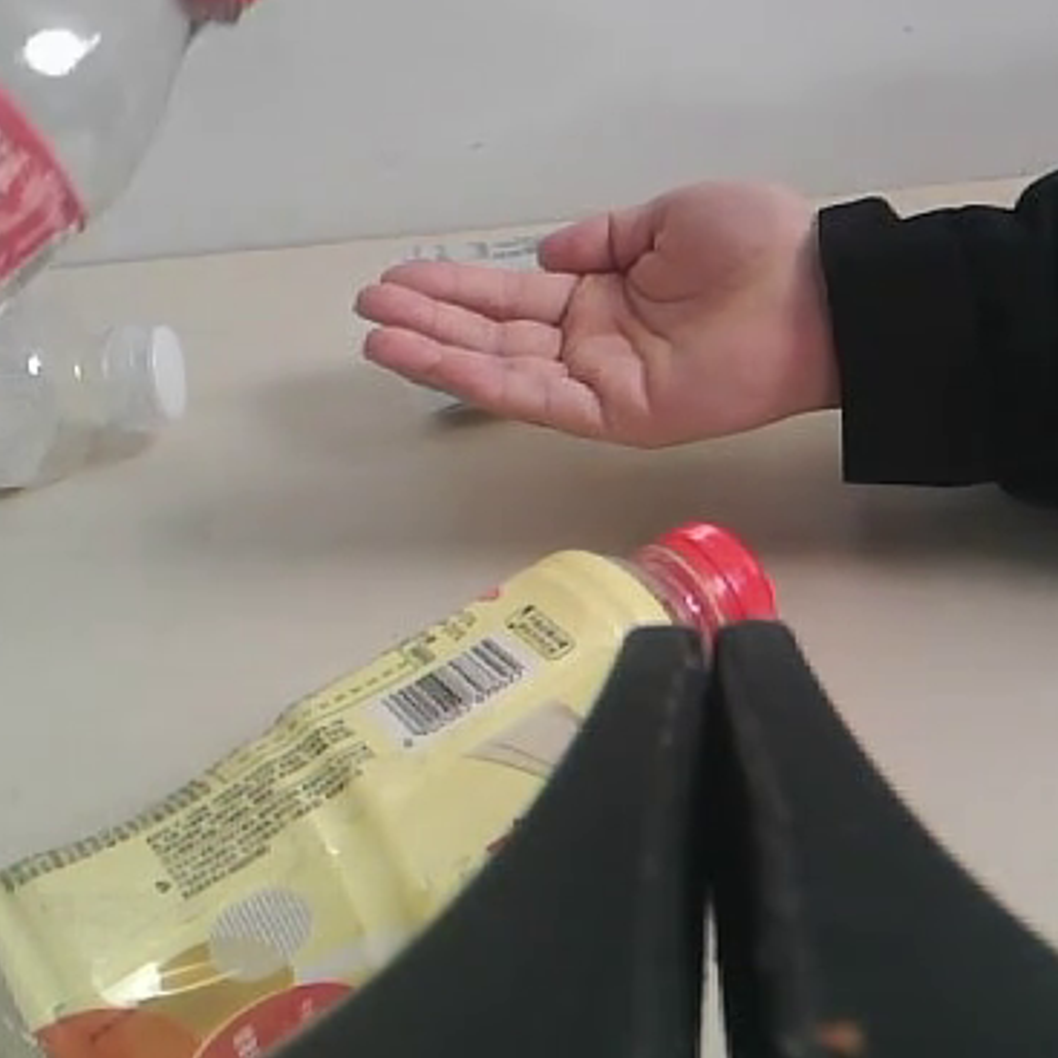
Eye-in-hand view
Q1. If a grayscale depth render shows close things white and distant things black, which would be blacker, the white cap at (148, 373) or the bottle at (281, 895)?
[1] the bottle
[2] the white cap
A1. 2

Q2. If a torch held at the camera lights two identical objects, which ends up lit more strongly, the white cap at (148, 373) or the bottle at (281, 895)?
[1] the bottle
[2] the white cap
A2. 1

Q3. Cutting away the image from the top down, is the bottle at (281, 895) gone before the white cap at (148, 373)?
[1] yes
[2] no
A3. 2

